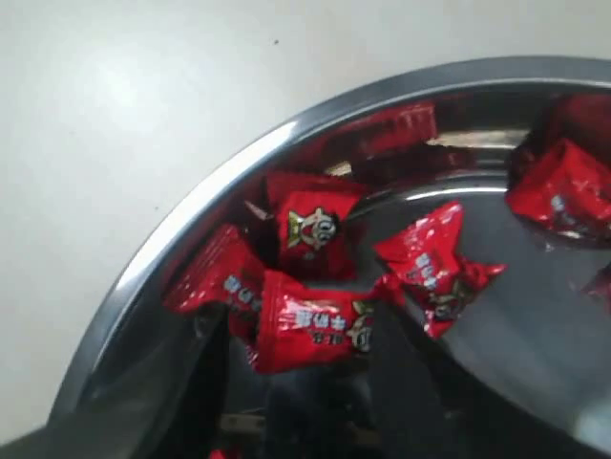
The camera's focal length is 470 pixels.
Under 3cm from my fingertips to the red candy located at (440, 277)?
[A] No
[B] Yes

A

